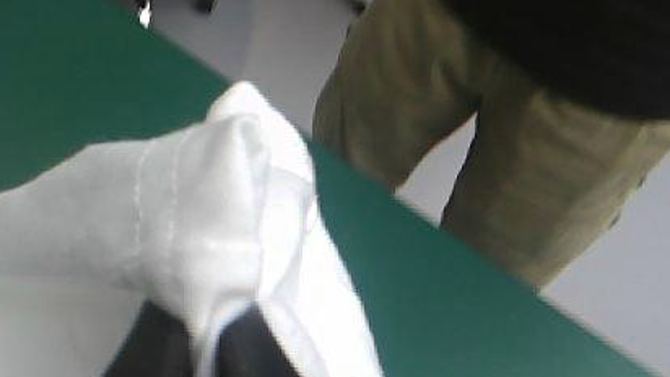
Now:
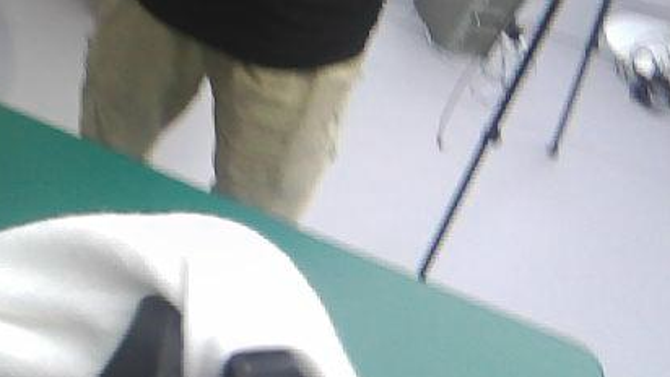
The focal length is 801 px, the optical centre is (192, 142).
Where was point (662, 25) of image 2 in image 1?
out of view
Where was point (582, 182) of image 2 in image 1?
out of view
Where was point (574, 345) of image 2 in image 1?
out of view
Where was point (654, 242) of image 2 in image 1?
out of view
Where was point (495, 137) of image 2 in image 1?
out of view
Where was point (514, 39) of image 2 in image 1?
out of view
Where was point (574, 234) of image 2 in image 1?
out of view
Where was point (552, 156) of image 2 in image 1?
out of view
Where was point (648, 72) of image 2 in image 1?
out of view
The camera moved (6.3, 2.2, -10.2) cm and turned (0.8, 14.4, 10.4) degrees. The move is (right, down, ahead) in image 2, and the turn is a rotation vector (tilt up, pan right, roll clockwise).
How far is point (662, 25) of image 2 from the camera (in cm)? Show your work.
Match in image 1: out of view, so can't triangulate
Estimated depth ≈ 313.6 cm
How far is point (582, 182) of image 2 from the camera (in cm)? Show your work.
Match in image 1: out of view, so can't triangulate
Estimated depth ≈ 228.7 cm
